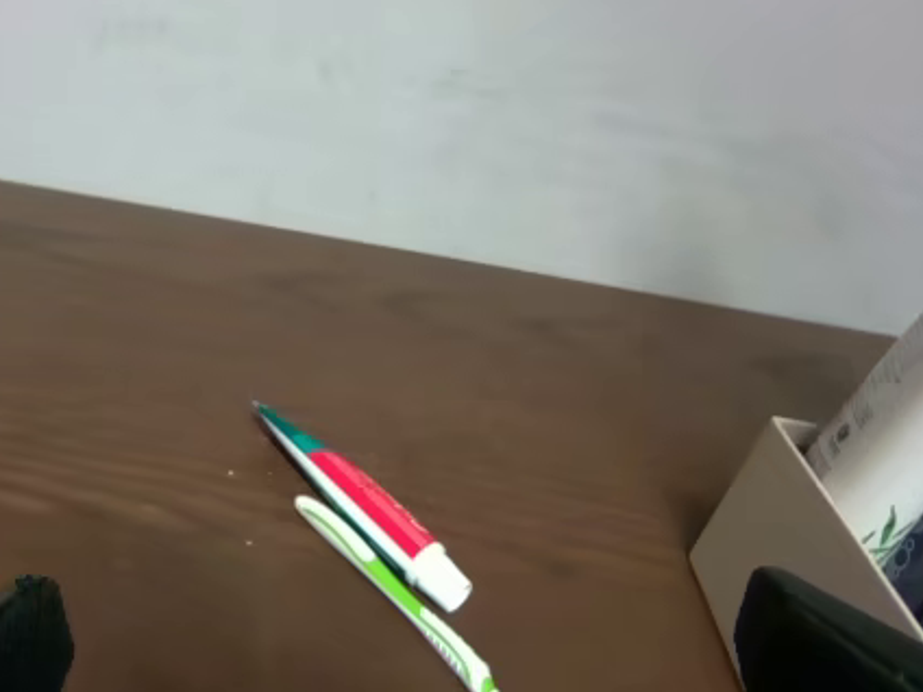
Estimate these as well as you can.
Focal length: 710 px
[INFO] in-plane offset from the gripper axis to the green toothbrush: Right: 0.031 m and down: 0.155 m
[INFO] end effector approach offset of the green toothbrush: 0.124 m
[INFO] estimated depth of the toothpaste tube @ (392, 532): 0.312 m
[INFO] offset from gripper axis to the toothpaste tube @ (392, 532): Right: 0.003 m and down: 0.134 m
